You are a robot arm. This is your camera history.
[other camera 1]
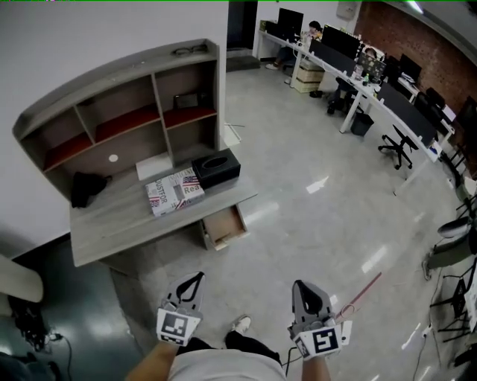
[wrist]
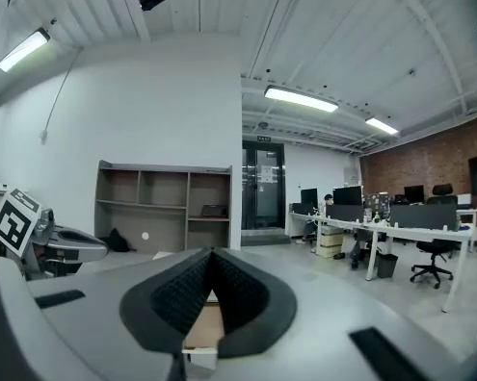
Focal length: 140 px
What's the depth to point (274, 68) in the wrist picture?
1.693 m
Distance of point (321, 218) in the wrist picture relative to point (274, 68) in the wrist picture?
2.675 m
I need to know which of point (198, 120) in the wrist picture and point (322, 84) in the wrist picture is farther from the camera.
point (322, 84) in the wrist picture
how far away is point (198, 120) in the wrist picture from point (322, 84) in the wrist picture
2.274 m
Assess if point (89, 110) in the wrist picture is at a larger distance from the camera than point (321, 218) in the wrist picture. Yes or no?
no
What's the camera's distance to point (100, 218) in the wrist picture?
0.705 m
